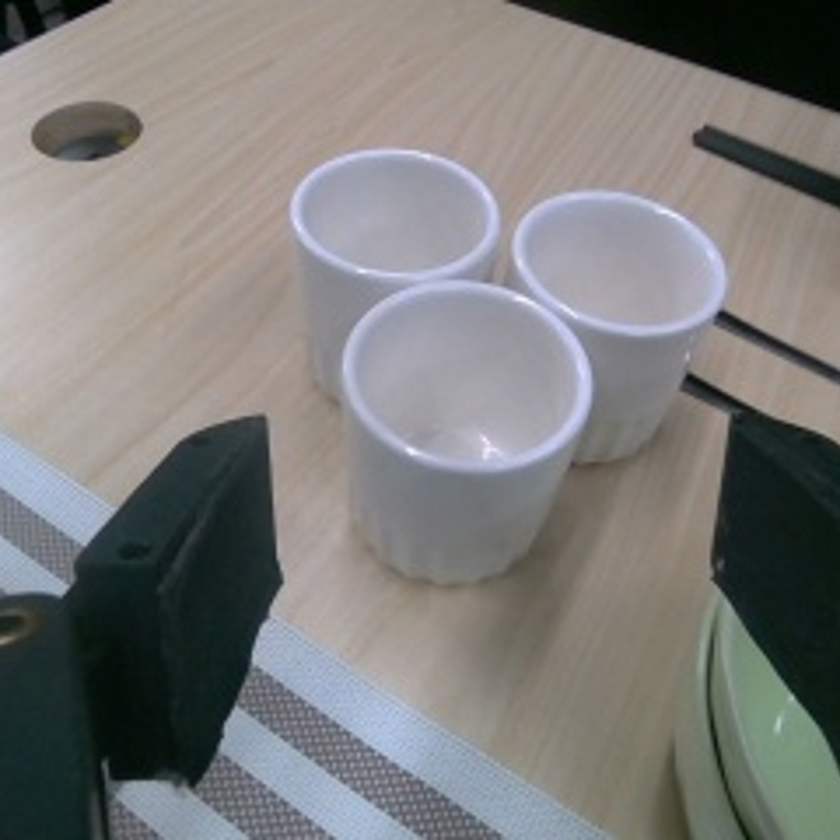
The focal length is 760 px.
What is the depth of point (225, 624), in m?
0.080
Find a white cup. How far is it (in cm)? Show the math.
Pixel: (467, 379)
Edge pixels: (467, 285), (467, 579)
Span in the image = 579 - 285 = 294 px
Physical span: about 8.3 cm
Depth = focal length * physical span / span in the image = 760 * 8.3 / 294 = 21.5 cm
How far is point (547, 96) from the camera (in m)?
0.407
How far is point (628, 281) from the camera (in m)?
0.251
